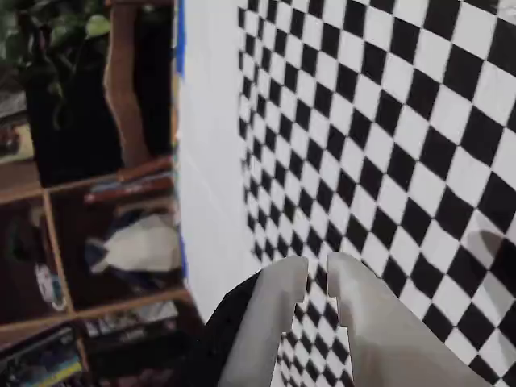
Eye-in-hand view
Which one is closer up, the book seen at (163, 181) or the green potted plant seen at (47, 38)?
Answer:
the green potted plant
